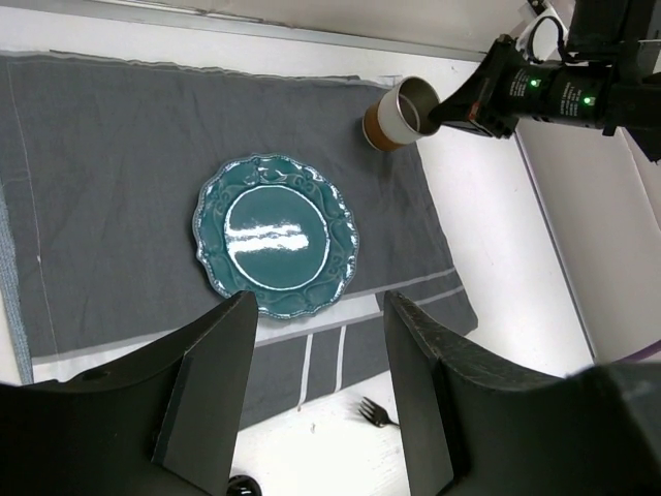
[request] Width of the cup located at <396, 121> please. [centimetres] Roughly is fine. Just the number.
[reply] 7
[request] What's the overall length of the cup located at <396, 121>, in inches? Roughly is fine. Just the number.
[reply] 4
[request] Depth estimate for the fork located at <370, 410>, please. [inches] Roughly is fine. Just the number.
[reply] 20
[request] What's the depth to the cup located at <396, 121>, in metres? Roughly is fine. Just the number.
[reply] 0.52
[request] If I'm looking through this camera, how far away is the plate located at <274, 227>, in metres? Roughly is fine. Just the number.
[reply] 0.49
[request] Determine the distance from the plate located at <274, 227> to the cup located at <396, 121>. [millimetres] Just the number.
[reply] 208
